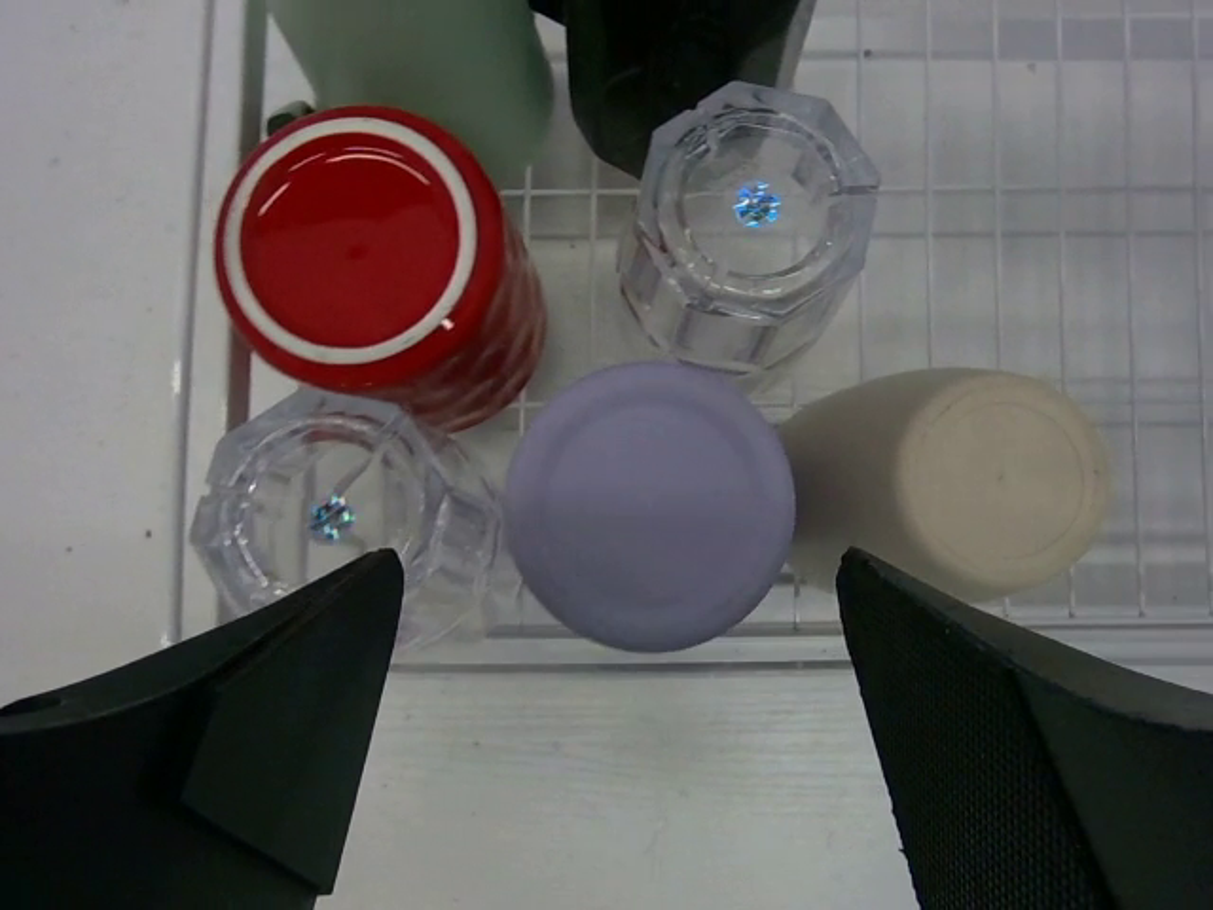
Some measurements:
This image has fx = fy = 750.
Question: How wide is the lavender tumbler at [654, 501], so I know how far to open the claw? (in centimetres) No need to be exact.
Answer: 6 centimetres

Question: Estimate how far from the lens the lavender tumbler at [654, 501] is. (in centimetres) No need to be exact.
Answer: 15 centimetres

